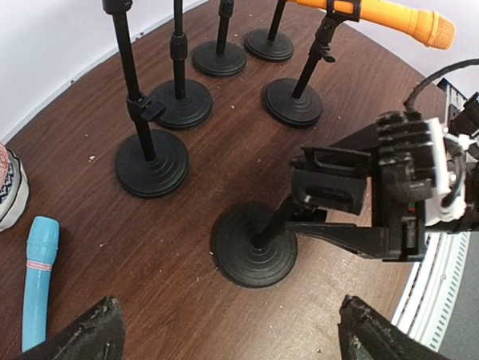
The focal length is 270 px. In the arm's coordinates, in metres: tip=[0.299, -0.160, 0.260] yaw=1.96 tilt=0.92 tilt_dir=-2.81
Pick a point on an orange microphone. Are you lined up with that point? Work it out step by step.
Orange microphone: at (429, 28)
Spot straight below the gripper: (216, 310)
Error right in the image ~ 0.237 m
Error up in the image ~ 0.268 m
Image right, in the arm's axes = (cos(yaw), sin(yaw)) = (cos(1.96), sin(1.96)) = (-0.379, 0.925)
Image up, in the arm's axes = (-sin(yaw), cos(yaw)) = (-0.925, -0.379)
Move = error right * image right + error up * image up = 0.237 * (-0.379, 0.925) + 0.268 * (-0.925, -0.379) = (-0.338, 0.118) m
Goal = tip + move = (0.299, -0.160) + (-0.338, 0.118) = (-0.039, -0.042) m
Length of the move = sqrt((-0.338)**2 + 0.118**2) = 0.358 m
Lined up (within 0.02 m)? 0.358 >= 0.02, so no
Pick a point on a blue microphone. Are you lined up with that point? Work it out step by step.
Blue microphone: at (42, 239)
Spot straight below the gripper: (216, 310)
Error right in the image ~ -0.232 m
Error up in the image ~ 0.064 m
Image right, in the arm's axes = (cos(yaw), sin(yaw)) = (cos(1.96), sin(1.96)) = (-0.379, 0.925)
Image up, in the arm's axes = (-sin(yaw), cos(yaw)) = (-0.925, -0.379)
Move = error right * image right + error up * image up = -0.232 * (-0.379, 0.925) + 0.064 * (-0.925, -0.379) = (0.029, -0.239) m
Goal = tip + move = (0.299, -0.160) + (0.029, -0.239) = (0.328, -0.399) m
Length of the move = sqrt(0.029**2 + (-0.239)**2) = 0.241 m
Lined up (within 0.02 m)? 0.241 >= 0.02, so no
